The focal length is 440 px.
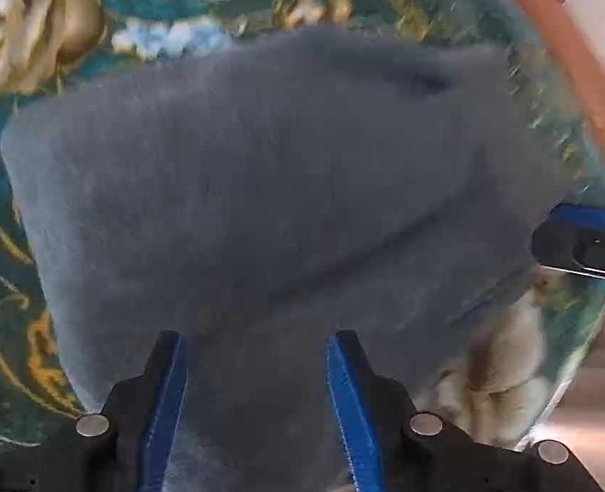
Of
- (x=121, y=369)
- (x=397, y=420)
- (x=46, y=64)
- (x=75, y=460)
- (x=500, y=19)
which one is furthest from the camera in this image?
(x=500, y=19)

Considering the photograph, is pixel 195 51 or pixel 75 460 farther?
pixel 195 51

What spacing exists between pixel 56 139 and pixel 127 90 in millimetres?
33

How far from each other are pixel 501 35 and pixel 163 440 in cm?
42.9

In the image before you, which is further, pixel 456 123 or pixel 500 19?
pixel 500 19

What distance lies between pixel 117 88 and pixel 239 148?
0.053 m

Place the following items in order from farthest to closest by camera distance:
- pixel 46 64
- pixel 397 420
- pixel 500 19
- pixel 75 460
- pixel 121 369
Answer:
1. pixel 500 19
2. pixel 46 64
3. pixel 121 369
4. pixel 397 420
5. pixel 75 460

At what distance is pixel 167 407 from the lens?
0.089 metres

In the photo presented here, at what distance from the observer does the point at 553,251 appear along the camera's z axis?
161 mm

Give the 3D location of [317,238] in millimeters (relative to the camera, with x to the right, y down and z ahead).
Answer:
(6, -3, 171)

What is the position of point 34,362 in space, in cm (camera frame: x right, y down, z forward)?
(-12.1, 5.5, 17.0)

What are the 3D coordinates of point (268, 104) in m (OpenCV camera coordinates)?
(-0.012, -0.054, 0.163)

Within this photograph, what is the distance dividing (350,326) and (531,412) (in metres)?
0.231

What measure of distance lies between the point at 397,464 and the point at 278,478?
87 millimetres

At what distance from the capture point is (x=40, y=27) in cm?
20.0

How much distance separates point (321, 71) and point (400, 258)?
87 millimetres

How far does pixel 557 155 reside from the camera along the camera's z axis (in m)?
0.356

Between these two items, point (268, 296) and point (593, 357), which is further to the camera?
point (593, 357)

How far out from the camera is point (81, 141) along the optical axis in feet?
0.456

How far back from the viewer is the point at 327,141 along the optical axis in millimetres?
173

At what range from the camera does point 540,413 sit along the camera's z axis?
30.6 cm

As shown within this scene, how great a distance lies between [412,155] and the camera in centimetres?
19.2

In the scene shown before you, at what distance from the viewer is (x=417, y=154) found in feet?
0.634
